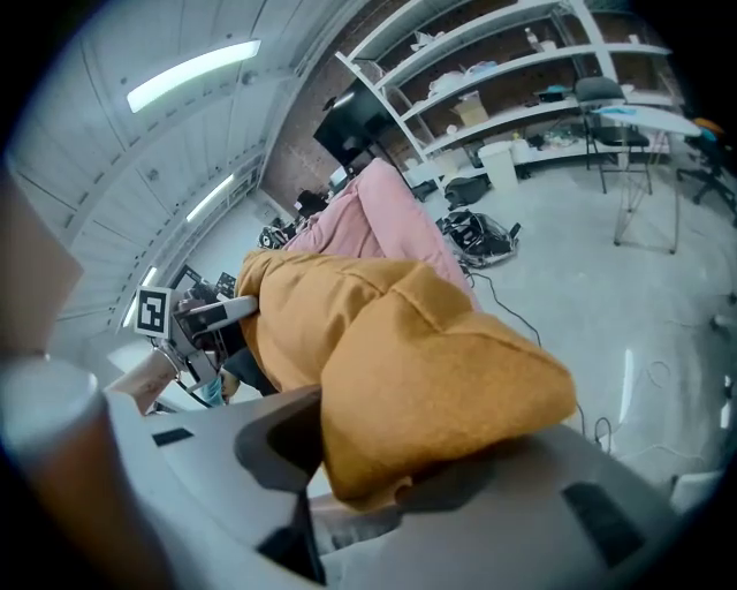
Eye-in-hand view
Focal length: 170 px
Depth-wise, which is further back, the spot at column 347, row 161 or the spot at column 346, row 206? The spot at column 347, row 161
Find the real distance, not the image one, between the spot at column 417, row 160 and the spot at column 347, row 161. 1030 mm
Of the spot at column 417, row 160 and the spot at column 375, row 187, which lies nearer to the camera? The spot at column 375, row 187
